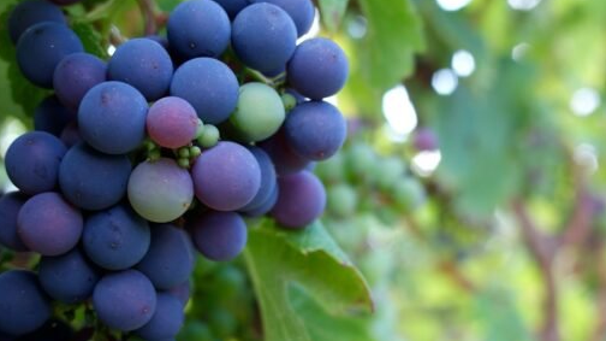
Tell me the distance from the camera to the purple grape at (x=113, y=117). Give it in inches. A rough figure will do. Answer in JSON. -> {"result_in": 11}
